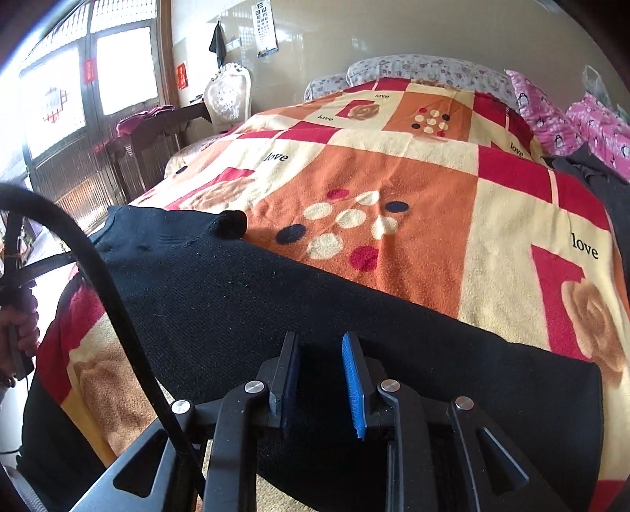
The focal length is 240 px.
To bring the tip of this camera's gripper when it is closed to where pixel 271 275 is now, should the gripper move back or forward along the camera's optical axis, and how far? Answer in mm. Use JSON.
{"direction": "forward", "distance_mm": 23}

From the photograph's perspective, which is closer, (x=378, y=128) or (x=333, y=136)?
(x=333, y=136)

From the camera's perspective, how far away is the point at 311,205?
267mm

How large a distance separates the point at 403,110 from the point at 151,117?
1.56 meters

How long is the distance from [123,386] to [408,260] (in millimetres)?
237

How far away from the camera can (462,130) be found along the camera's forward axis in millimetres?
546

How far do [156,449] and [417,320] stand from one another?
0.13 m

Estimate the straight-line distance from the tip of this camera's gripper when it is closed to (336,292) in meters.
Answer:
0.03

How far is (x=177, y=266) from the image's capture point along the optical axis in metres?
0.16

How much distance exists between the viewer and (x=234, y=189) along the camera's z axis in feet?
1.10

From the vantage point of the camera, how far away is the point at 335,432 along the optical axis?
0.09 m

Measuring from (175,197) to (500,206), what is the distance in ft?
1.65

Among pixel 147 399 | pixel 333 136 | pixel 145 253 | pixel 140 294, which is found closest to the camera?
pixel 147 399

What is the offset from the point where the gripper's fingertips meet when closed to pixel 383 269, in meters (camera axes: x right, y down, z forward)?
(0.049, -0.044, 0.048)

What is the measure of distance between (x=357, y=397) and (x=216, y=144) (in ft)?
2.08

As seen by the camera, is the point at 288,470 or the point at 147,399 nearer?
the point at 288,470

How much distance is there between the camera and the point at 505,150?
0.52m

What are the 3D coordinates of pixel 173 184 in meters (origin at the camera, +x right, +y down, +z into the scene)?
(-0.306, -0.202, 0.425)

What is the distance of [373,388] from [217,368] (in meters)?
0.08

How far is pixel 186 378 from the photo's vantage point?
10.9 cm

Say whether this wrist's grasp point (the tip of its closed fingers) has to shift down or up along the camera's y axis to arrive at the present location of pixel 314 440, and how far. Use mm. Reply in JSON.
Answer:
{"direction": "down", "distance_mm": 33}

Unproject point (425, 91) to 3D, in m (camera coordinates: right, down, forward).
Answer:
(0.391, -0.678, 0.617)

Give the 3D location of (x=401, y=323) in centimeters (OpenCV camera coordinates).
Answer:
(4.5, 2.3, 12.3)

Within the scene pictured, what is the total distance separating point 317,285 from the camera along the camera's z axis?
0.15m

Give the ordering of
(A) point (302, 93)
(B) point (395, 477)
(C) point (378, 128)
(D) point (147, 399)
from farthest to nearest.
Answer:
(A) point (302, 93) > (C) point (378, 128) > (D) point (147, 399) > (B) point (395, 477)

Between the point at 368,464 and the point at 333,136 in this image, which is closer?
the point at 368,464

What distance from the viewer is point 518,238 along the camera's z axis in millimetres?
198
